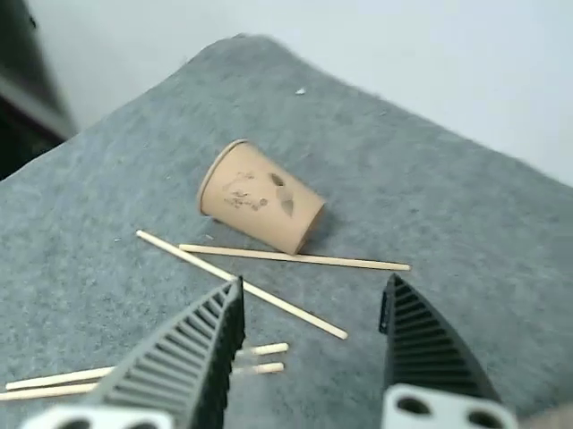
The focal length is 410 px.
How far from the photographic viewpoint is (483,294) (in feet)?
1.040

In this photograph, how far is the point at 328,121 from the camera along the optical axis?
38.9 centimetres

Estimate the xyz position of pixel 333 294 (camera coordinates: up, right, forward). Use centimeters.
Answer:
(-6.2, 4.1, 30.0)

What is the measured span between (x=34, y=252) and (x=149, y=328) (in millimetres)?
102

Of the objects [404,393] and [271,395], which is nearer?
[404,393]

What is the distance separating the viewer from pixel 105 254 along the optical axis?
11.94 inches

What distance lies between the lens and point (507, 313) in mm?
313

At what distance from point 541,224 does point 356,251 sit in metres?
0.162

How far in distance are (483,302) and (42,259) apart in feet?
1.084

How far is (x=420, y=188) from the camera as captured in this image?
0.353 m

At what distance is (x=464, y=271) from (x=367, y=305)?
8.8 centimetres

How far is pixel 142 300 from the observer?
0.957 feet

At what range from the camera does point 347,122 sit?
387mm

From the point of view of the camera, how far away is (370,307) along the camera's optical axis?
0.979ft

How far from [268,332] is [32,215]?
19.7 cm

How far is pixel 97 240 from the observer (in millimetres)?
306

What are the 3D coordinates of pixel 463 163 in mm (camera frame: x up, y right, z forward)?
(43, 165, 364)

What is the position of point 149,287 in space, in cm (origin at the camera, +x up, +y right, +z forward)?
(-5.5, -9.3, 29.7)

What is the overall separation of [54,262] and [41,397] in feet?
0.296

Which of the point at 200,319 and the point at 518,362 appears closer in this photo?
the point at 200,319

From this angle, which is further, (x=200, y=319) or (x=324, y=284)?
(x=324, y=284)
